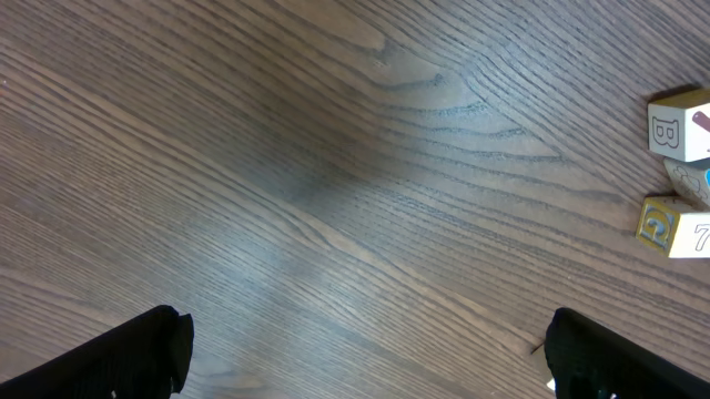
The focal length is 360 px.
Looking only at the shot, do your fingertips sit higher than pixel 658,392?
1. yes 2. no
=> 1
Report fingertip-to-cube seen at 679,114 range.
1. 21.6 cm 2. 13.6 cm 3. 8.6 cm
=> 1
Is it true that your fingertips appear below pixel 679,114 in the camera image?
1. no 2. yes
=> 2
